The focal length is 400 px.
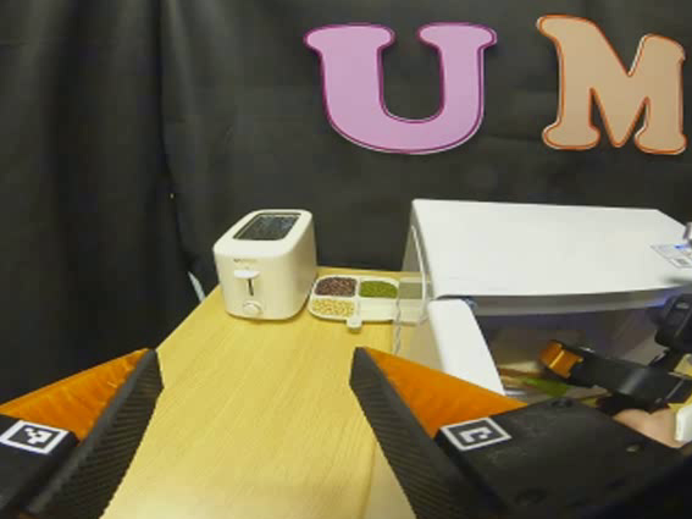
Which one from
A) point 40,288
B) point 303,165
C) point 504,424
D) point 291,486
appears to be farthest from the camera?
point 303,165

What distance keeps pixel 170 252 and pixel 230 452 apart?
0.56 meters

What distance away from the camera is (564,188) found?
25.32 inches

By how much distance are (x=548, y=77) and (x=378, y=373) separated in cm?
66.6

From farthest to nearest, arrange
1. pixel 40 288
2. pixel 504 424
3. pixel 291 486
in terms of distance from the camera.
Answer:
pixel 40 288 > pixel 291 486 > pixel 504 424

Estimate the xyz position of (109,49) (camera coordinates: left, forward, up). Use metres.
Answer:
(0.404, 0.498, 0.419)

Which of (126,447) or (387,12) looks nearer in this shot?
(126,447)

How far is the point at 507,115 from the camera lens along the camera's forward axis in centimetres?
58.8

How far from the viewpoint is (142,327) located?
0.76 meters

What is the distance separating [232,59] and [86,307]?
1.940ft

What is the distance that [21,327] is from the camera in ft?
1.55

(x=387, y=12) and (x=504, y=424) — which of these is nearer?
(x=504, y=424)

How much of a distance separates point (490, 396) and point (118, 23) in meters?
0.79

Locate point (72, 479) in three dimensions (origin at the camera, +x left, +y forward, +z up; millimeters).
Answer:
(52, 56, -57)

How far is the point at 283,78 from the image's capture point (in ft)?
1.98

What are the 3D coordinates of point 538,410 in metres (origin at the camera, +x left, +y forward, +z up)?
(-0.054, 0.089, -0.047)

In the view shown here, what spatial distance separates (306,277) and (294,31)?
18.98 inches

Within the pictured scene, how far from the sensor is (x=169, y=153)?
0.68 m

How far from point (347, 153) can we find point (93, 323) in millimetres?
601

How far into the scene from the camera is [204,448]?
0.38 metres

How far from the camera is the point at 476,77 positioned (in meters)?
0.56

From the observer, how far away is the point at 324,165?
2.224 feet

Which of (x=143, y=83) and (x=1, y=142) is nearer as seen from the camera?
(x=1, y=142)
